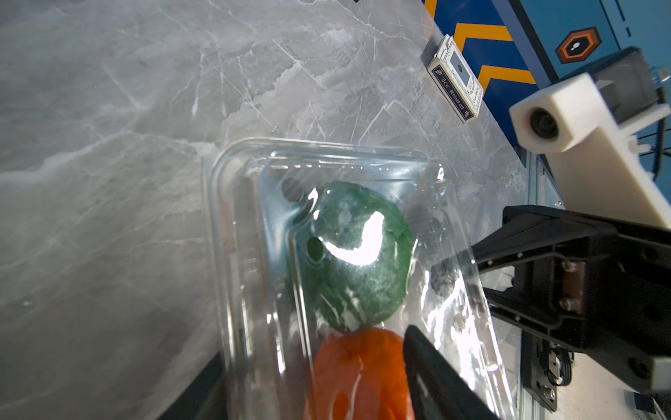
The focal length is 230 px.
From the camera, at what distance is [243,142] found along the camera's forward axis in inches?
5.59

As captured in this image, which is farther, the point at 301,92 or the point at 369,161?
the point at 369,161

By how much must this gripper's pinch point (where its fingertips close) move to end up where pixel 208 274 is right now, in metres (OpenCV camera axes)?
(-0.061, -0.019, 0.023)

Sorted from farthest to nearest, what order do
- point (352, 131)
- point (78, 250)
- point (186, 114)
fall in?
1. point (352, 131)
2. point (186, 114)
3. point (78, 250)

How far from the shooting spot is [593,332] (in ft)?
0.430

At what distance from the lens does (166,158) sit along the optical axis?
4.67 inches

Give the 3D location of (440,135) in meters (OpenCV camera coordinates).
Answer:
(0.131, -0.079, 0.277)

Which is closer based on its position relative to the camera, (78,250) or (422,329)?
(78,250)

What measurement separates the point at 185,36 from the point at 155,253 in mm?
116

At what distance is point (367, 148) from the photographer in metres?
0.201

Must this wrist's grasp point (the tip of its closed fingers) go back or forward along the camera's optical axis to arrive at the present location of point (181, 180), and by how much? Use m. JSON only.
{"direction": "forward", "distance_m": 0.025}

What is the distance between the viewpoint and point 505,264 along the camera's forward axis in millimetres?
144

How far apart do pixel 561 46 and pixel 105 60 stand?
1.779 ft

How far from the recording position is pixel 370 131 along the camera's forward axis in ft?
0.685

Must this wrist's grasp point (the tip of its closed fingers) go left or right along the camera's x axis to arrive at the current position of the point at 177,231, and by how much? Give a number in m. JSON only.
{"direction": "left", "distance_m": 0.075}

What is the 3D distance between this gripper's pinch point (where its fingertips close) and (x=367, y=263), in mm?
44

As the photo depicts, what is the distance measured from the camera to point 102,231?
10.0 centimetres

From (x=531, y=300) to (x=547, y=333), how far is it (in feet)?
0.058

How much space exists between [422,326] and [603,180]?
0.146m

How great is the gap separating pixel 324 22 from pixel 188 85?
0.136 metres

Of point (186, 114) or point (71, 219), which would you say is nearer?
point (71, 219)

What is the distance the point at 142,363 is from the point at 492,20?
53.8 centimetres

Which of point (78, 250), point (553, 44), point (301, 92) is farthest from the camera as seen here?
point (553, 44)

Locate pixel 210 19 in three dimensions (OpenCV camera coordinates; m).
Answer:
(-0.075, -0.110, 0.147)

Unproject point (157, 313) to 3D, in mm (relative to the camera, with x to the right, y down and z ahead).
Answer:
(-76, 44, 104)

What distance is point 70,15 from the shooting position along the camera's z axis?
109mm

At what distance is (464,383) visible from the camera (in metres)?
0.066
